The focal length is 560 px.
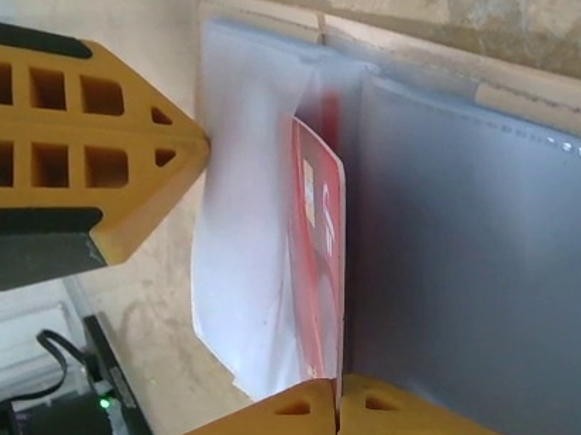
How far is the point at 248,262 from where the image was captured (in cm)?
15.0

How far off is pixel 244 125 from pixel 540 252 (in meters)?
0.082

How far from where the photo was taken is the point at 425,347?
0.099 m

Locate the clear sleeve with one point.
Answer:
(553, 289)

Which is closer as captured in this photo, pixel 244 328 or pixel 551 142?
pixel 551 142

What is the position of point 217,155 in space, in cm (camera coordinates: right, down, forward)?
(-1.9, -1.7, 15.2)

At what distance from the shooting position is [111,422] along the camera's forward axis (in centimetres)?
42.1

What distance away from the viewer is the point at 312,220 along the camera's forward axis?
0.342ft

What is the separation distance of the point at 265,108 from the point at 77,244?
0.173ft

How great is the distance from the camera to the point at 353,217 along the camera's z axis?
11.0 cm

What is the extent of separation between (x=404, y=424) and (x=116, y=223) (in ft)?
0.271

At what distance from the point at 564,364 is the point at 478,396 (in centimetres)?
1.9

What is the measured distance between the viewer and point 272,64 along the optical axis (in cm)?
12.2

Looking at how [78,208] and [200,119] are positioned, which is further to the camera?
[200,119]

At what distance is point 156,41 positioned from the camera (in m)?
0.199

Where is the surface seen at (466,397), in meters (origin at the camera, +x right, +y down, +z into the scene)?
(0.030, 0.030, 0.092)

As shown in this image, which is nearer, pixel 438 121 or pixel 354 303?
pixel 438 121

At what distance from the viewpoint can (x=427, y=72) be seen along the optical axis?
0.089 meters
